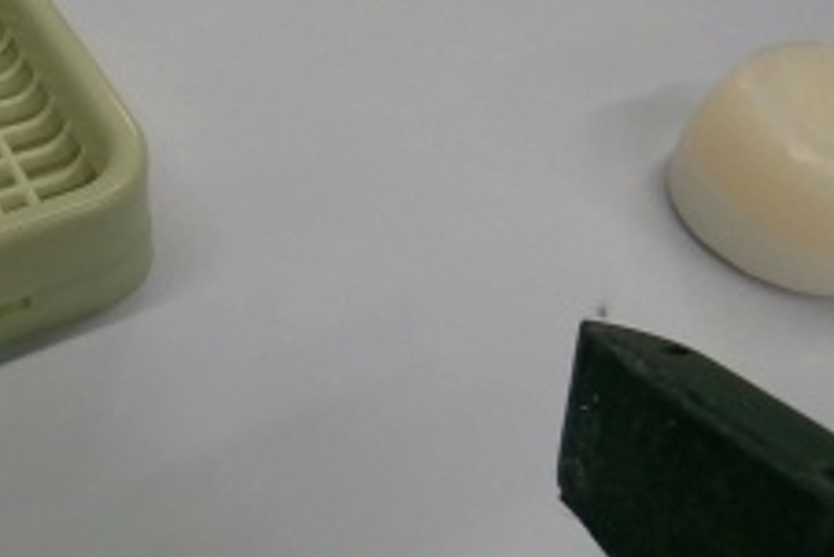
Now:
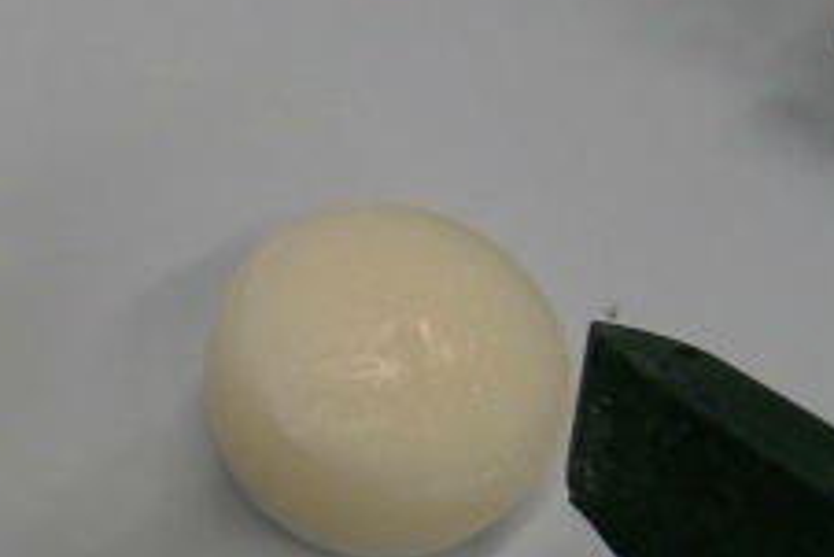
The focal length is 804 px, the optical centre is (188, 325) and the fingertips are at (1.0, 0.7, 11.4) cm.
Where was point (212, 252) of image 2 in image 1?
[651, 94]
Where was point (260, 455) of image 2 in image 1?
[747, 175]
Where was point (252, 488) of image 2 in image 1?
[705, 224]
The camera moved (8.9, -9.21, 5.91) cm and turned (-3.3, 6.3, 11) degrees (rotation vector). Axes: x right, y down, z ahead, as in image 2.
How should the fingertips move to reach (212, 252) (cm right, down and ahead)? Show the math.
Match in image 1: (651, 94)
Lens distortion: small
With the camera's turn undone = (651, 94) rotated by (3.3, -6.3, -11) degrees = (494, -17)
Shift in x = 494 - 212 = 282 px
Pixels from centre = 494 - 188 = 306 px
Depth = (focal length * move right - pixels from centre * move ahead) / shift = (804 * 8.9 - 306 * 5.91) / 282 = (7155.6 - 1808.46) / 282 = 5347.14 / 282 = 19.0 cm
Right of the camera = (x - centre x) * depth / focal length = (212 - 188) * 19.0 / 804 = 0.6 cm
Down from the camera = (y - centre y) * depth / focal length = (252 - 325) * 19.0 / 804 = -1.7 cm
Offset = (right, down, depth) - fingertips = (0.6, -1.7, 19.0) - (1.0, 0.7, 11.4) = (-0.4, -2.4, 7.6) cm
Would closing now pinch that exact spot? no
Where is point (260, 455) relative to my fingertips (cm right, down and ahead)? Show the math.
Match in image 1: (747, 175)
Lens distortion: small
With the camera's turn undone = (747, 175) rotated by (3.3, -6.3, -11) degrees = (592, 47)
Shift in y = 47 - 455 = -408 px
Pixels from centre = 47 - 325 = -278 px
Depth = (focal length * move down - pixels from centre * move ahead) / shift = (804 * (-9.21) - (-278) * 5.91) / (-408) = (-7404.84 - (-1642.98)) / (-408) = -5761.86 / (-408) = 14.1 cm
Right of the camera = (x - centre x) * depth / focal length = (260 - 188) * 14.1 / 804 = 1.3 cm
Down from the camera = (y - centre y) * depth / focal length = (455 - 325) * 14.1 / 804 = 2.3 cm
Offset = (right, down, depth) - fingertips = (1.3, 2.3, 14.1) - (1.0, 0.7, 11.4) = (0.3, 1.6, 2.7) cm
Would closing now pinch that exact spot? no
